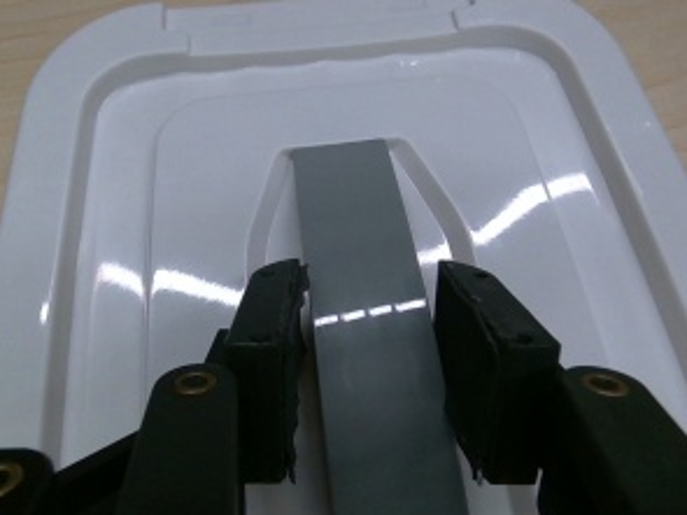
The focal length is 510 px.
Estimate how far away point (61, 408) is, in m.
0.11
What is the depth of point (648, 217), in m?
0.13
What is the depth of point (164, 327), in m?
0.12
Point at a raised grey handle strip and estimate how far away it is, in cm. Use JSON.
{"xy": [359, 234], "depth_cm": 10.4}
